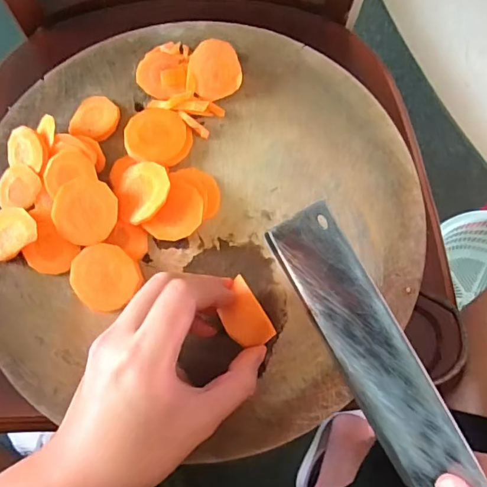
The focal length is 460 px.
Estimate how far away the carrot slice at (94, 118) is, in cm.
37.1
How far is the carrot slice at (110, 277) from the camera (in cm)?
33.2
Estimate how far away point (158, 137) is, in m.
0.358
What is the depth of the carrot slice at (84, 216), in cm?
33.4
